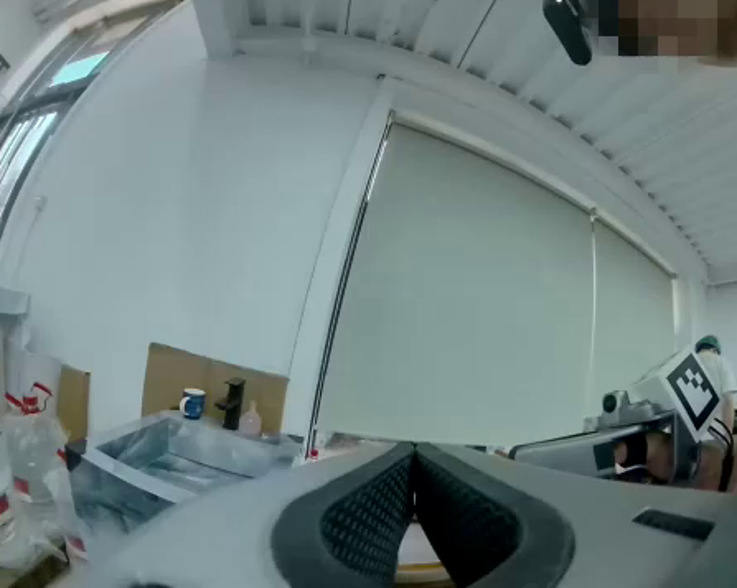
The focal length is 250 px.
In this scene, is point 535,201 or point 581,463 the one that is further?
point 535,201

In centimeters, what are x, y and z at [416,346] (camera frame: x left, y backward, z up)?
(-23.7, -120.8, -26.5)

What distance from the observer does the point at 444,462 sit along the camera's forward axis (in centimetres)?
7.7

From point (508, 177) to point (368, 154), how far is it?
1.08 metres

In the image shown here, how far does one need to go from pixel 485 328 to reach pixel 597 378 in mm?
1128

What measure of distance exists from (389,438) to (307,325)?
69.0 cm

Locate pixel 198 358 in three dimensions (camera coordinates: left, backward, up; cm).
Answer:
(66.3, -87.5, -23.1)

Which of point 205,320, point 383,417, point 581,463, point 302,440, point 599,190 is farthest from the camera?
point 599,190

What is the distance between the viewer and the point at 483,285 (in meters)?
1.33

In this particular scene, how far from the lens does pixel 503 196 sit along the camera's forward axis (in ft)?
4.92

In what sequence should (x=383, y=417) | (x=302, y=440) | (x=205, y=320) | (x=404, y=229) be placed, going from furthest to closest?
(x=404, y=229), (x=383, y=417), (x=205, y=320), (x=302, y=440)

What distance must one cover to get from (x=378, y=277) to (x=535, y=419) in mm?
1289

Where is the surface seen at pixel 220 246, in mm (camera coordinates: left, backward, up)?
(624, -1000, 207)

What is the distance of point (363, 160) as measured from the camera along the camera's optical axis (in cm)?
114.9

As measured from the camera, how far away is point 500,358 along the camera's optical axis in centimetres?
125.1

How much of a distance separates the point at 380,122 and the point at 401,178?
0.34m

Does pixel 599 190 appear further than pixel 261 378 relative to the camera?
Yes

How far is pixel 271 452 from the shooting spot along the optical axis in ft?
2.28

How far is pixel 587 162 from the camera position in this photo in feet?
4.68

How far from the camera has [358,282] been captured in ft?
4.08

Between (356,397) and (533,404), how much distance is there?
3.544 feet

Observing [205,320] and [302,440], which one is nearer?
[302,440]

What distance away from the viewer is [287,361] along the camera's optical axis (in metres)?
0.93
